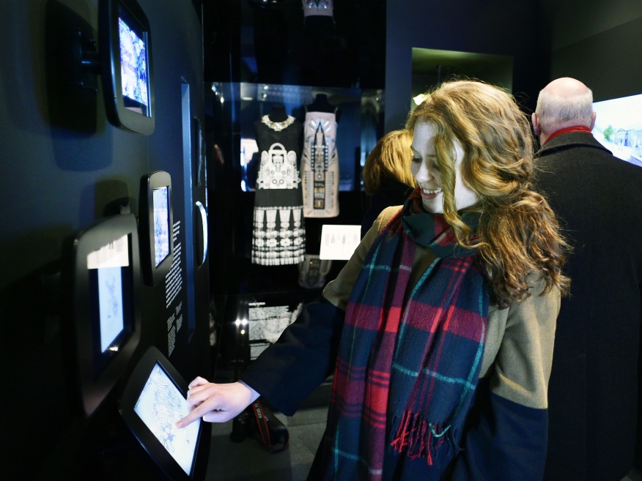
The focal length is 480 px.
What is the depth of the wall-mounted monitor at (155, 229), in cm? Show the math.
Endpoints: (153, 171), (157, 283)
Actual size ≈ 30.1 cm
Size in the image = sqrt((157 - 153)^2 + (283 - 171)^2) = 112 px
Depth = focal length * actual size / size in the image = 480 * 30.1 / 112 = 129.0 cm
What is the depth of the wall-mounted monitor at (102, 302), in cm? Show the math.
Endpoints: (100, 221), (100, 402)
Actual size ≈ 30.3 cm
Size in the image = 402 - 221 = 181 px
Depth = focal length * actual size / size in the image = 480 * 30.3 / 181 = 80.4 cm
